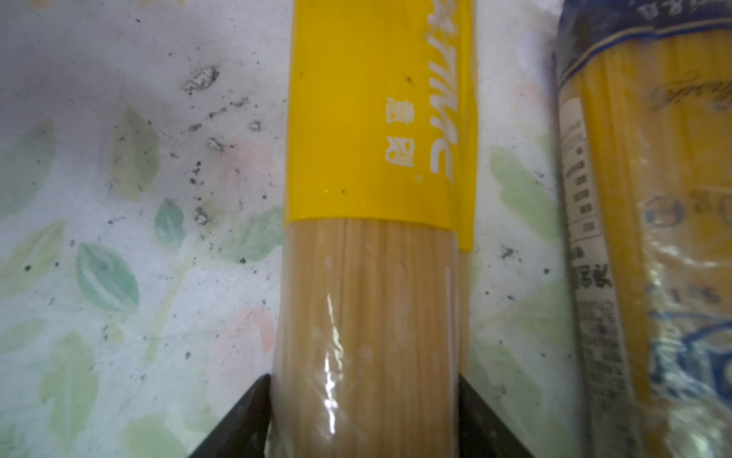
How far away does the yellow-ended bag near column 376, row 119 sit from the point where this was shot? The depth is 7.9 cm.
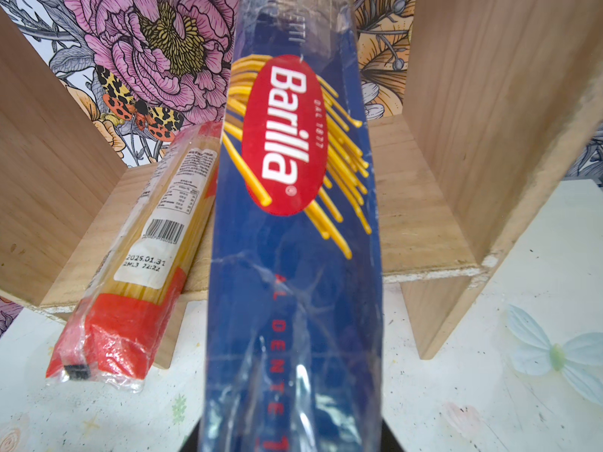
How far away does the red-ended pack near column 139, row 242 sit from the point where this was shot? The depth is 19.7 cm.
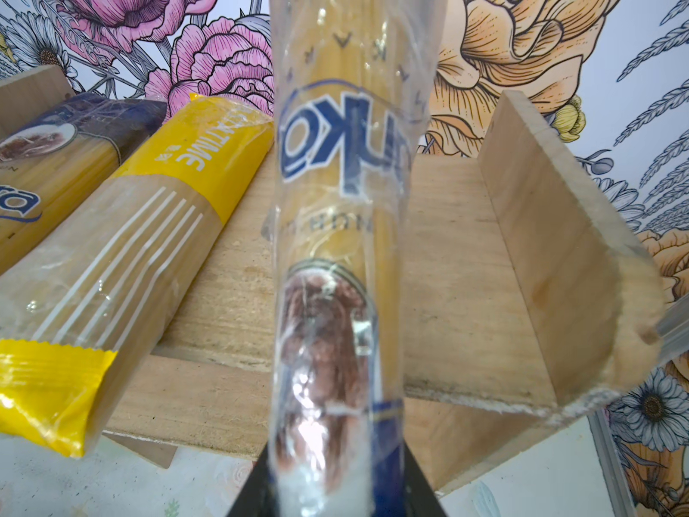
How far away does point column 97, row 496 sit from the point where this was shot? The depth is 42.1 cm.
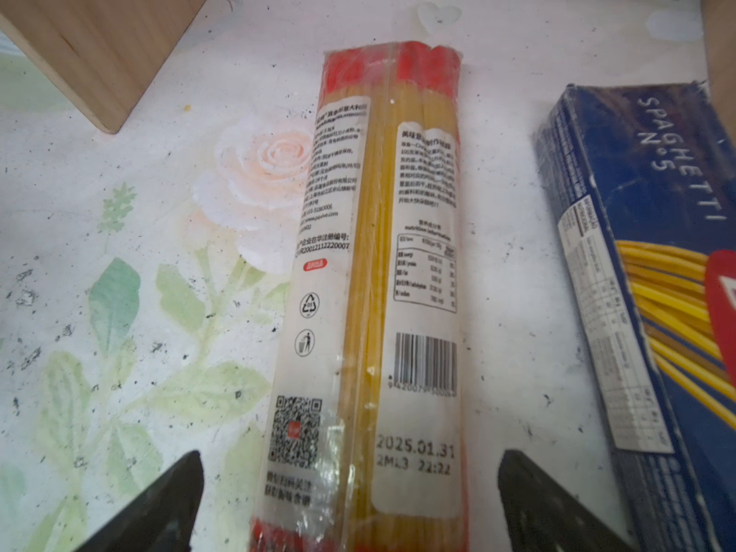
How far away does the red-ended pack near column 378, row 286 sit from the point where this was shot? The depth is 13.0 cm.
